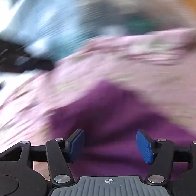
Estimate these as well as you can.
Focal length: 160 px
closer: the spot at (44, 4) or the spot at (12, 124) - The spot at (12, 124).
foreground pick, the spot at (167, 117) vs the spot at (161, 160) - The spot at (161, 160).
spatial distance the spot at (44, 4) to the spot at (99, 40) - 335 millimetres.
the spot at (186, 109) depth from viewpoint - 226 millimetres.
